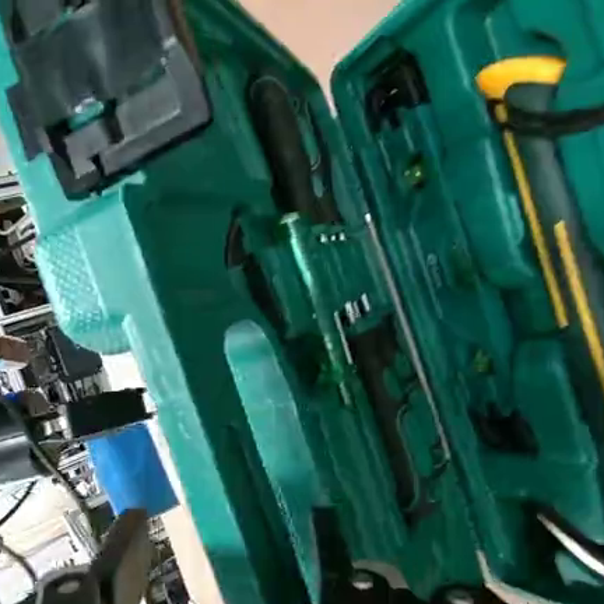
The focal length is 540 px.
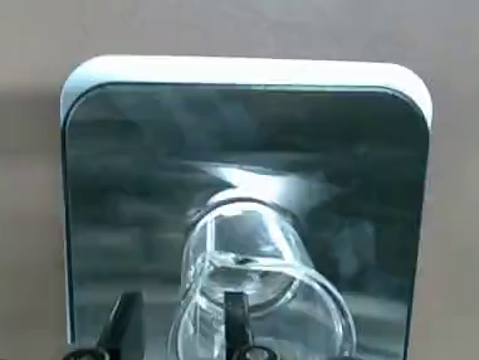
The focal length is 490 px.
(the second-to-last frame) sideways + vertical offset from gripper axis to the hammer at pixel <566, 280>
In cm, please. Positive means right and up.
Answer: (15.5, 7.0)
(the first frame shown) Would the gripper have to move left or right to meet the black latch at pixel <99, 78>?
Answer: left
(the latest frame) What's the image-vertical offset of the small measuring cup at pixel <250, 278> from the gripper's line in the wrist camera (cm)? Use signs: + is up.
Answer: 0.6
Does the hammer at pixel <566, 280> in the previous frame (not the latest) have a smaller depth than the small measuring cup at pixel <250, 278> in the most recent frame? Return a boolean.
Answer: False
